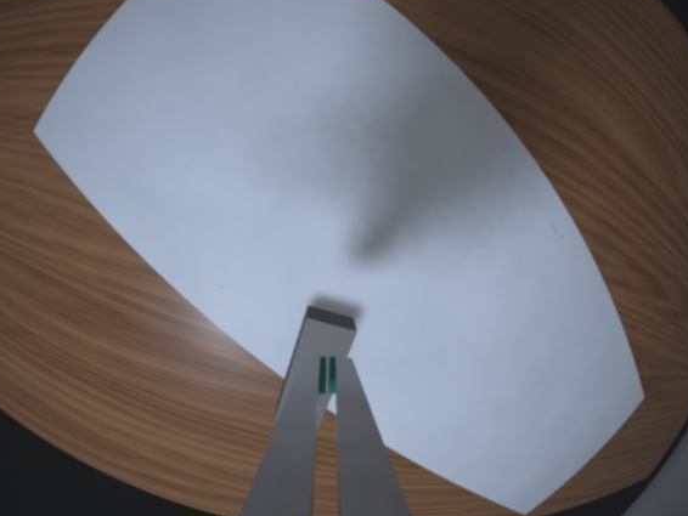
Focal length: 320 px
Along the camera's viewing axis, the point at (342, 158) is 6.5 inches out.
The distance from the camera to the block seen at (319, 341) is 6.5 inches.
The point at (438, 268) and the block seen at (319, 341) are 3.1 inches apart.
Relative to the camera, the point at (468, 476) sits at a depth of 9.1 inches.
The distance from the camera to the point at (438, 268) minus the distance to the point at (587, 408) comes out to -2.0 inches.
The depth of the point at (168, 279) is 6.6 inches.
